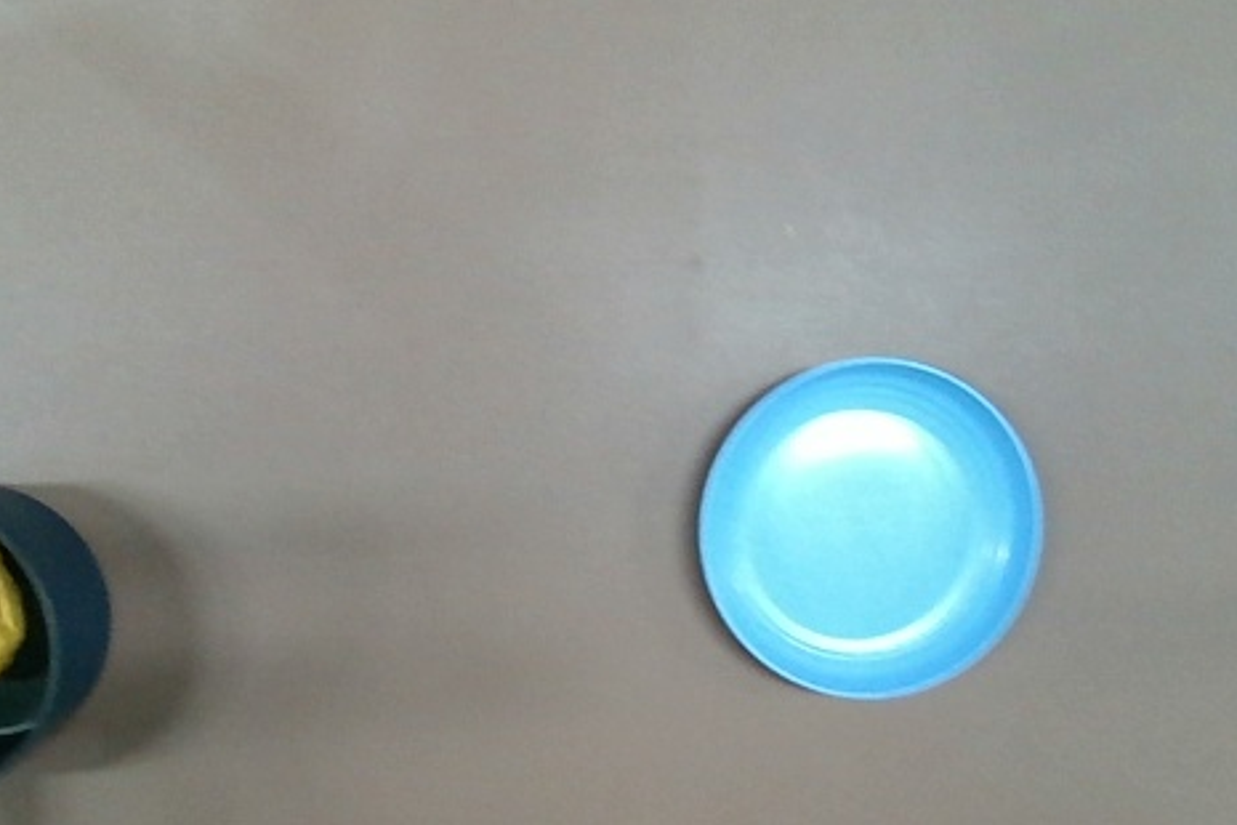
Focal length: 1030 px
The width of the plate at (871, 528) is 20 centimetres.
